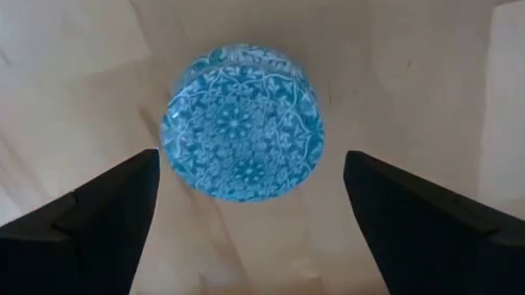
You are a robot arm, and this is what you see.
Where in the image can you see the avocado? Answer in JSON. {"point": null}
